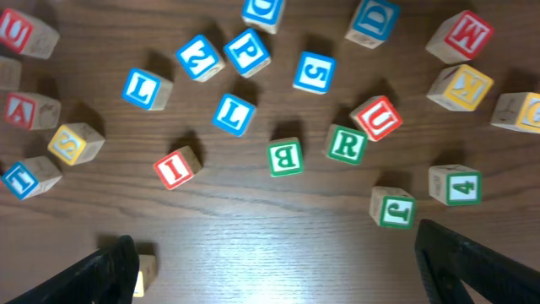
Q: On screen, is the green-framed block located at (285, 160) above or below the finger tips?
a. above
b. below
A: a
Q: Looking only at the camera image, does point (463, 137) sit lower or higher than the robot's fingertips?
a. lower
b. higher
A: b
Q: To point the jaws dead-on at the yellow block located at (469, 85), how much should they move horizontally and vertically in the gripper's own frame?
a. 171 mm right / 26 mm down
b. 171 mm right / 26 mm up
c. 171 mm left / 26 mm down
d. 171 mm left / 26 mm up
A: b
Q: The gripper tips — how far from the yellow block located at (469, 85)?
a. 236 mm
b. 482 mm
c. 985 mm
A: a
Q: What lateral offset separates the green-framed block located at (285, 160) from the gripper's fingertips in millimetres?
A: 16 mm right.
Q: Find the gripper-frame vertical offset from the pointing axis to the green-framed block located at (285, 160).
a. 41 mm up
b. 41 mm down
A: b
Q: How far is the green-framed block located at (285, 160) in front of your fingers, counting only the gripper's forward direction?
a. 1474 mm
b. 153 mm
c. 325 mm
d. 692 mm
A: b
